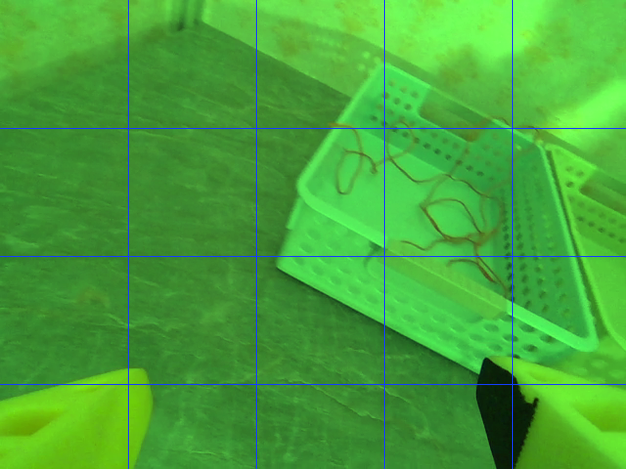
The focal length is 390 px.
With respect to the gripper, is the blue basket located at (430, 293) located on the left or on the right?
Looks like right.

